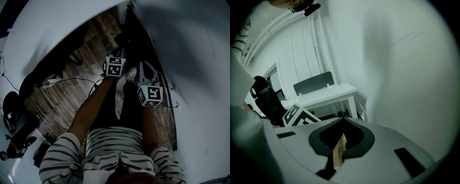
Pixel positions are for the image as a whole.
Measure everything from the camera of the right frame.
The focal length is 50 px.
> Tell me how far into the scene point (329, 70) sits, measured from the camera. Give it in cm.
The camera is 100.3 cm from point (329, 70).
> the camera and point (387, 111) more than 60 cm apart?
no
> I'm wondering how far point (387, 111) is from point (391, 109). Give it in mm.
Around 41 mm, point to point.
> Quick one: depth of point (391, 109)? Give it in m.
Approximately 0.262 m.
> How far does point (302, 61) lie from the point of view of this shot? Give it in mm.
865 mm from the camera.
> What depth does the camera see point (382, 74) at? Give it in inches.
I'd say 10.7 in.
